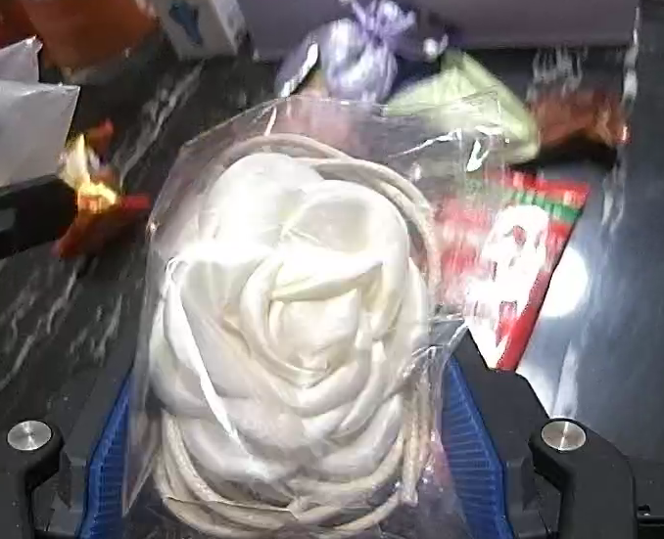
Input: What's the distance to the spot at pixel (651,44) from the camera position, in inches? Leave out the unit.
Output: 11.1
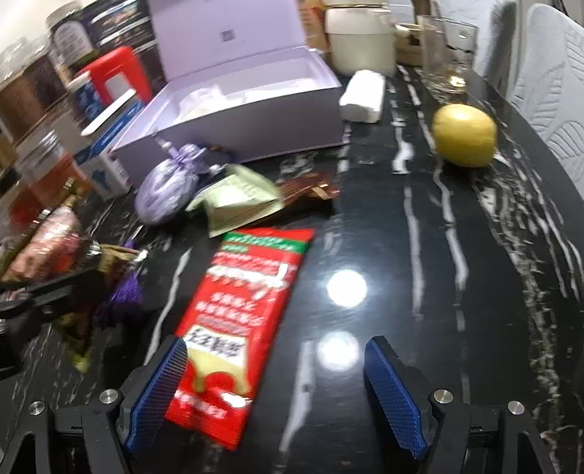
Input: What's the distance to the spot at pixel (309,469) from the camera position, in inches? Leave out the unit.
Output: 3.7
